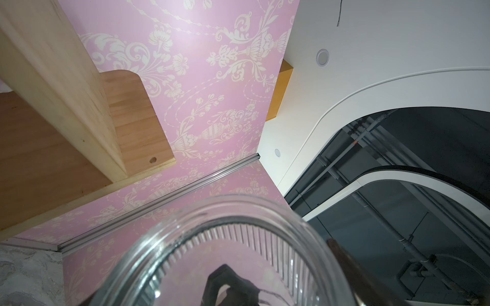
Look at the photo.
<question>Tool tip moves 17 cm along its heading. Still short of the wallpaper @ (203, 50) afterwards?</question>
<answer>yes</answer>
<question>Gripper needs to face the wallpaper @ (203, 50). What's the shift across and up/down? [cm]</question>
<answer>9.9 cm to the left and 10.3 cm up</answer>
